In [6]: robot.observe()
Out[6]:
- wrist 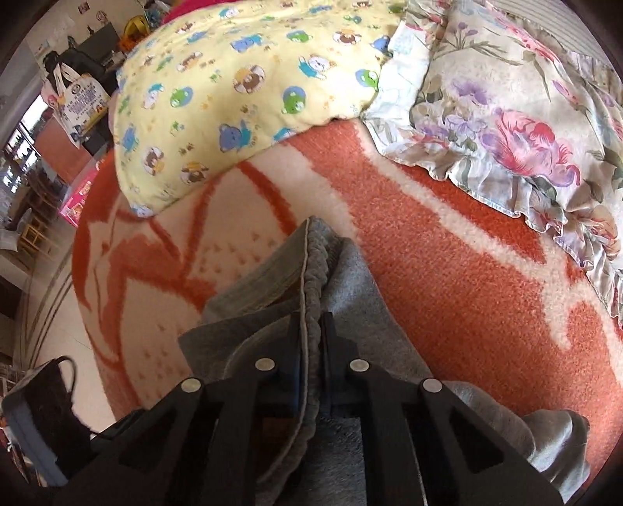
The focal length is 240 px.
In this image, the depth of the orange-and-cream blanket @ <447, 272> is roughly 16.1cm.
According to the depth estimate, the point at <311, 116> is 20.3cm from the camera.
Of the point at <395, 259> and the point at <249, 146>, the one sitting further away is the point at <249, 146>.
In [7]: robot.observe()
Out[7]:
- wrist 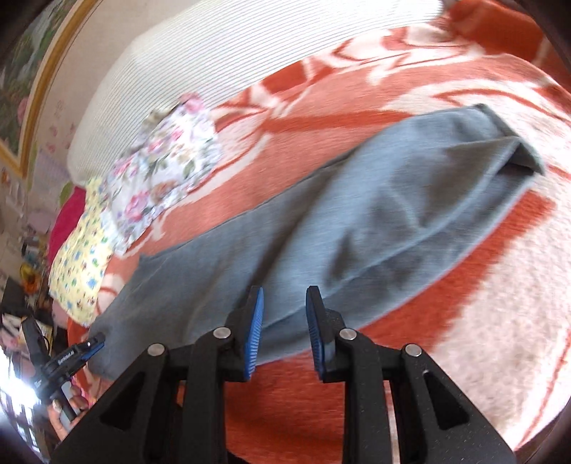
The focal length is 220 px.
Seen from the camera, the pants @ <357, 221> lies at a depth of 17.0cm.
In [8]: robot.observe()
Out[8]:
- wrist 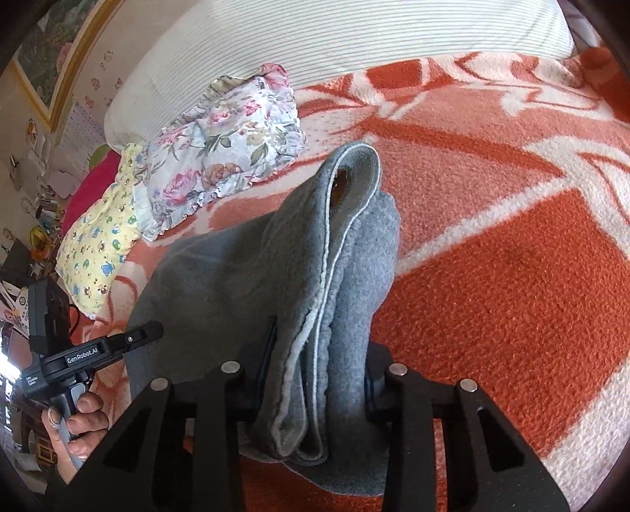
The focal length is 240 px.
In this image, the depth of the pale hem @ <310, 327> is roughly 8.5cm.
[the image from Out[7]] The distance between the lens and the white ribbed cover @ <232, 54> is 39.5cm.
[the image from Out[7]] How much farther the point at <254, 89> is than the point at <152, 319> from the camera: 20.0cm.
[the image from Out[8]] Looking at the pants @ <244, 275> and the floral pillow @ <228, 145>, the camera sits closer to the pants.
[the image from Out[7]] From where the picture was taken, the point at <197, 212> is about 38.8cm away.
